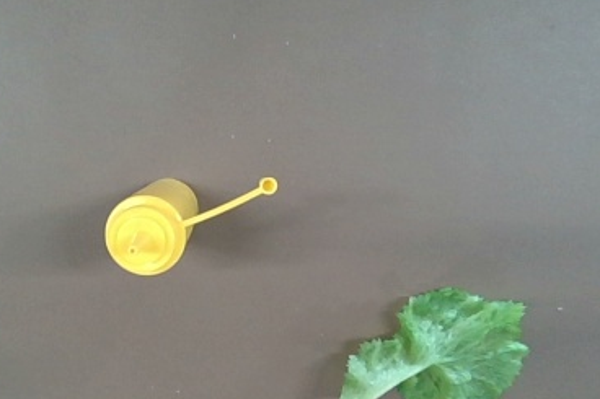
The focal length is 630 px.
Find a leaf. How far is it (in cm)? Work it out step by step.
Pixel: (455, 354)
Edge pixels: (351, 355), (527, 351)
Size in the image = √((527 - 351)² + (355 - 351)²) = 176 px
Actual size ≈ 14.5 cm
Distance = focal length × actual size / size in the image = 630 × 14.5 / 176 = 51.9 cm
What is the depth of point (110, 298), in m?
0.52
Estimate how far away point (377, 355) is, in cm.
50.6
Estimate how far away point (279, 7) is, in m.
0.47
